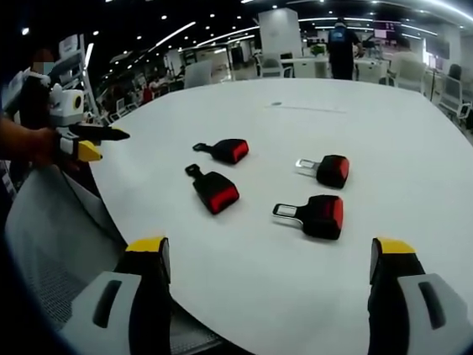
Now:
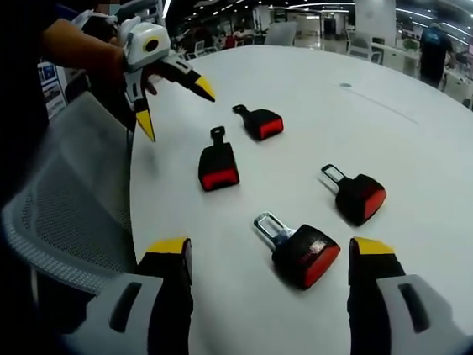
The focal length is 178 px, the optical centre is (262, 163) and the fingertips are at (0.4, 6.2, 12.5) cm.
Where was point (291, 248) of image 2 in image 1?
[312, 210]
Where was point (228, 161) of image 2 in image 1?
[225, 183]
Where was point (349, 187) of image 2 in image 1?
[323, 165]
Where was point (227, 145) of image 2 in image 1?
[212, 174]
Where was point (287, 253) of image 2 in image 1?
[312, 213]
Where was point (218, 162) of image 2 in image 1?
[215, 187]
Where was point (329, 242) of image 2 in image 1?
[333, 196]
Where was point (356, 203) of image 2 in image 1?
[332, 173]
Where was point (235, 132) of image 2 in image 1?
[208, 164]
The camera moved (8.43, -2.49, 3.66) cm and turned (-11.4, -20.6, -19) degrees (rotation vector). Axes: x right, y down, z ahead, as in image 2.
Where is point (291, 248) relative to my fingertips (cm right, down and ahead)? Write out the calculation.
In image 1: (312, 210)
Lens distortion: small
Corrected for the turn = (312, 210) rotated by (11.4, 20.6, 19) degrees = (371, 205)
Disparity in x = 371 − 291 = 80 px
Pixels from centre = 371 − 262 = 109 px
Depth = (focal length × move right − pixels from centre × move ahead) ÷ disparity = (178 × 8.43 − 109 × 3.66) ÷ 80 = (1500.54 − 398.94) ÷ 80 = 1101.6 ÷ 80 = 13.8 cm
Right of the camera ≈ 2.4 cm
Down from the camera ≈ 7.3 cm
From the fingertips = (right, down, depth) − fingertips = (2.4, 7.3, 13.8) − (0.4, 6.2, 12.5) = (2.0, 1.1, 1.3) cm
If I closed now, would that point be between the fingertips? maybe
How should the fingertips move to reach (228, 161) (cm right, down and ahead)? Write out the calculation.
In image 1: (225, 183)
Lens distortion: small
Corrected for the turn = (225, 183) rotated by (11.4, 20.6, 19) degrees = (290, 145)
Disparity in x = 290 − 228 = 62 px
Pixels from centre = 290 − 262 = 28 px
Depth = (focal length × move right − pixels from centre × move ahead) ÷ disparity = (178 × 8.43 − 28 × 3.66) ÷ 62 = (1500.54 − 102.48) ÷ 62 = 1398.06 ÷ 62 = 22.5 cm
Right of the camera ≈ -4.4 cm
Down from the camera ≈ -0.1 cm
From the fingertips = (right, down, depth) − fingertips = (-4.4, -0.1, 22.5) − (0.4, 6.2, 12.5) = (-4.8, -6.3, 10.0) cm
If I closed now, would that point be between the fingertips? no
